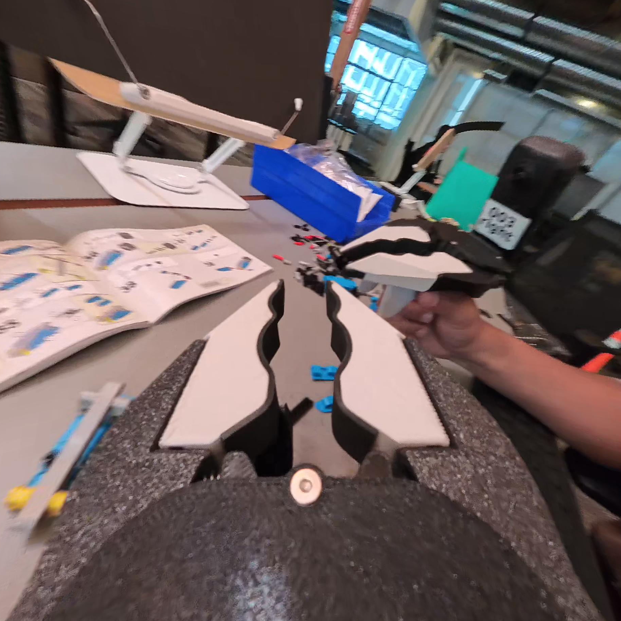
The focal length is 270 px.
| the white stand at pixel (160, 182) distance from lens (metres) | 0.436 |
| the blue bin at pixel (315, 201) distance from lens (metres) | 0.553 |
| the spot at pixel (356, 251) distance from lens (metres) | 0.186 |
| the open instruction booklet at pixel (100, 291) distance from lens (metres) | 0.230 |
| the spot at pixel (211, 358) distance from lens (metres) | 0.086 |
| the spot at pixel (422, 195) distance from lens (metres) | 2.646 |
